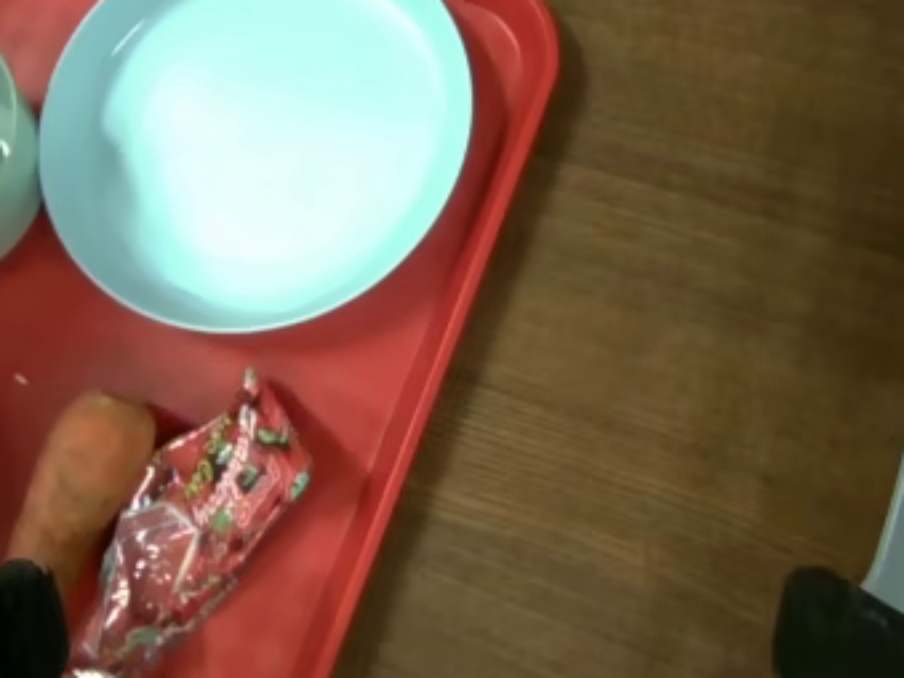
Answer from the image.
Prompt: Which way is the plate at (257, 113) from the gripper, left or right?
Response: left

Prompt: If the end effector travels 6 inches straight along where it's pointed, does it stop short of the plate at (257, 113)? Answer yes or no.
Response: Yes

